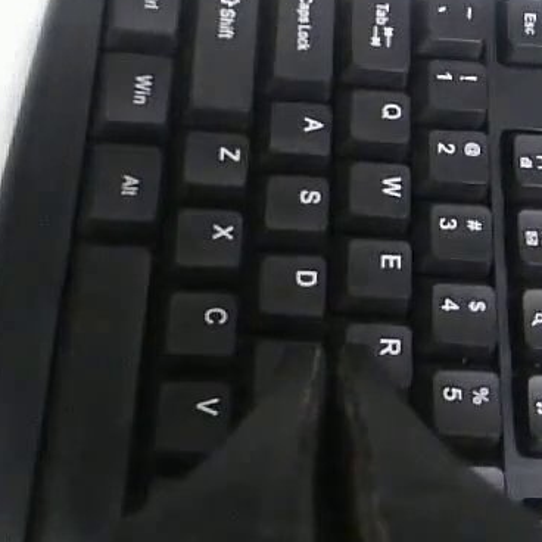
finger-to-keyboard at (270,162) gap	7.1 centimeters
